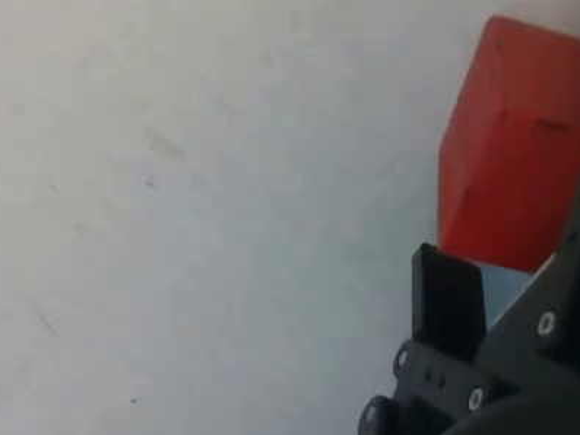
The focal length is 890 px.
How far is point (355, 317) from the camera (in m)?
0.33
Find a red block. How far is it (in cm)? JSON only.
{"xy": [542, 97], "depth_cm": 21.8}
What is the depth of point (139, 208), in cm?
29.3
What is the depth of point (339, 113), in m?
0.27
